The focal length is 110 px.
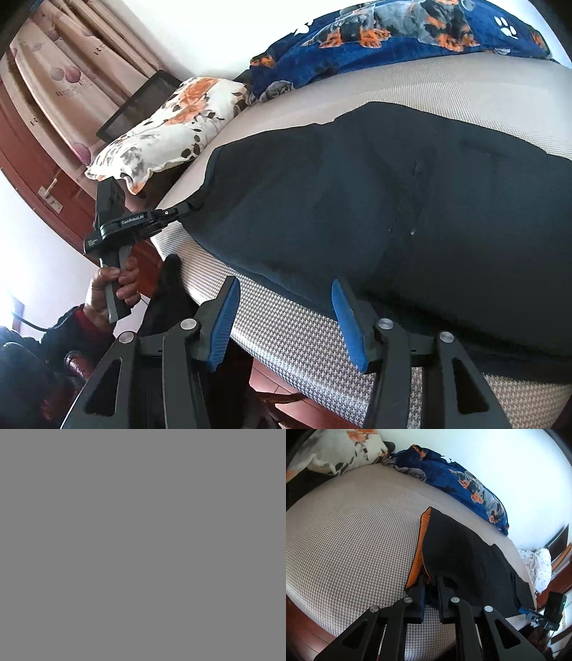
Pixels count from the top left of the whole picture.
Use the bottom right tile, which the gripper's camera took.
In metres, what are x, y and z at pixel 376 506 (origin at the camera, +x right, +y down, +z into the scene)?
(-0.096, -0.079, 0.174)

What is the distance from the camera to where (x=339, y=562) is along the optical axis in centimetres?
9.1

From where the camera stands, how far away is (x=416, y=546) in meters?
0.165

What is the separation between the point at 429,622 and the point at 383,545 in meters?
0.110

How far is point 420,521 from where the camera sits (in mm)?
201

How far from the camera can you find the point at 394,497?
0.733 ft

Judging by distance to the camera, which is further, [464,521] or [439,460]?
[439,460]

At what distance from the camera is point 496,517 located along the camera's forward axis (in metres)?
0.549

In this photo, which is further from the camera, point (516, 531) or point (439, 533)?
point (516, 531)

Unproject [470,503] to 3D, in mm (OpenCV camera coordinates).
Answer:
(207, -236, 491)

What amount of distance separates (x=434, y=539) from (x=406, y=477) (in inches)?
13.82

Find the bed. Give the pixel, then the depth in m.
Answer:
(348, 536), 0.115 m

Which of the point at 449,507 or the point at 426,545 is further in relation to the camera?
the point at 449,507

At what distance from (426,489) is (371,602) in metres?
0.382

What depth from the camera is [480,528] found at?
0.406 metres

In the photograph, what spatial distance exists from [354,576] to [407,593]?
6.1 cm

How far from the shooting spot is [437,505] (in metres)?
0.313

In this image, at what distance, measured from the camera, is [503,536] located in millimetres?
639
